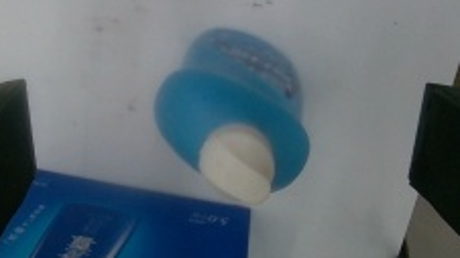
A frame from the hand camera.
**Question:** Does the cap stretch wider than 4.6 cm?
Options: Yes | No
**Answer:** No

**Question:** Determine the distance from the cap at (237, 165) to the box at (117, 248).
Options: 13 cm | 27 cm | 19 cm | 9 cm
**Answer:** 19 cm

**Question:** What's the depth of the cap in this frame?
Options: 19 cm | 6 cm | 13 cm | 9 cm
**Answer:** 19 cm

